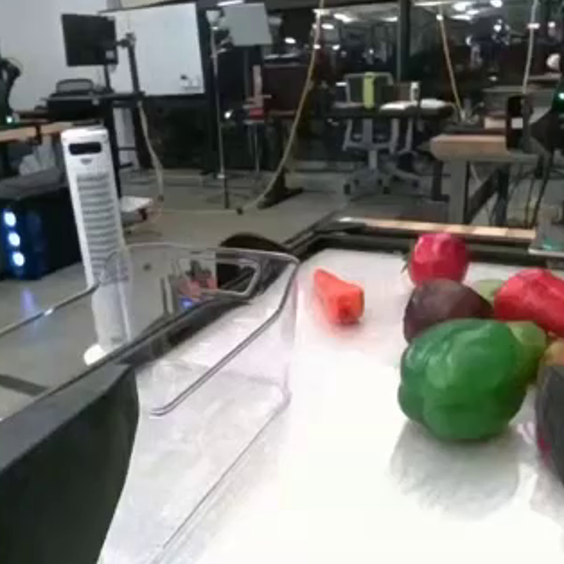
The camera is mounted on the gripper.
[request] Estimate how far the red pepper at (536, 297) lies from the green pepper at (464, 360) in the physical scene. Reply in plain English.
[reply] Somewhere around 6.3 inches.
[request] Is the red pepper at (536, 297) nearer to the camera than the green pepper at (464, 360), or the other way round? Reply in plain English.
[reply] The green pepper is closer.
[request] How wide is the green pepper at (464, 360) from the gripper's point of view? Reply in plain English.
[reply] It's about 3.2 inches across.
